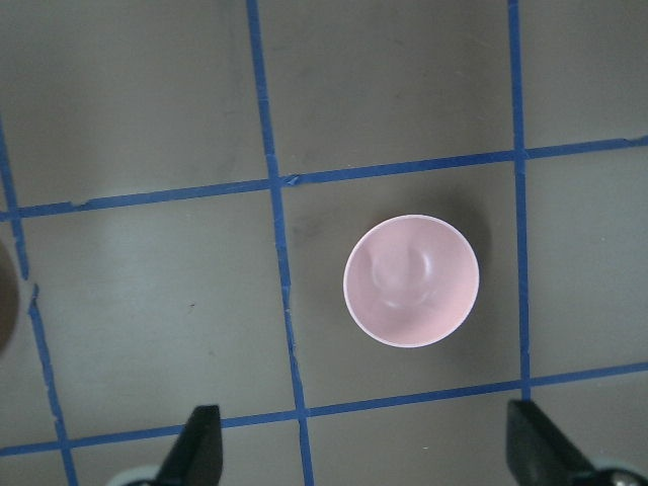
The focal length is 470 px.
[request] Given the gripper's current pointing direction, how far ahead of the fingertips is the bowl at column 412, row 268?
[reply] 0.299 metres
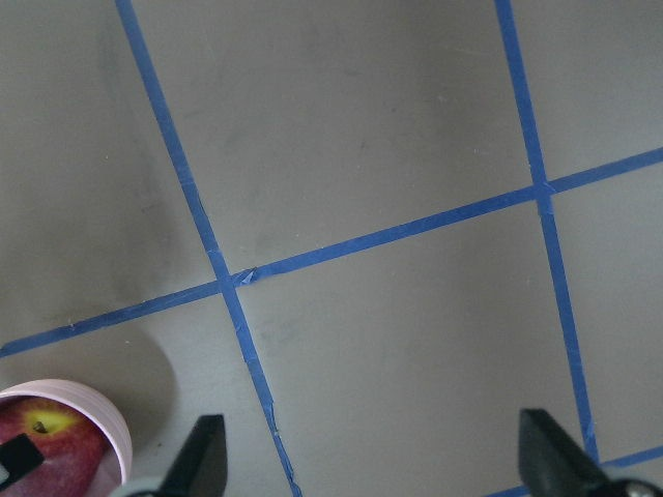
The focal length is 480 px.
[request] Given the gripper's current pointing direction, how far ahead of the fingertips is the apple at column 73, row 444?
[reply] 0.147 metres
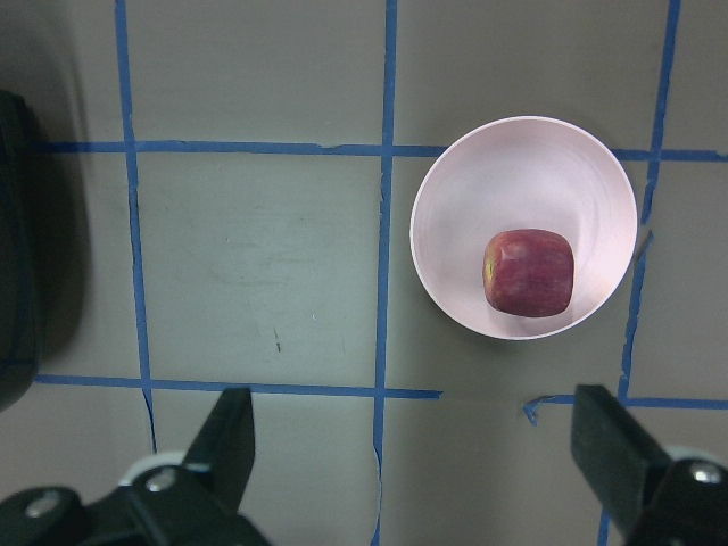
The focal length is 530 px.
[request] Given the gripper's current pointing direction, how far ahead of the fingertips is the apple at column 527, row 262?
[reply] 0.265 metres
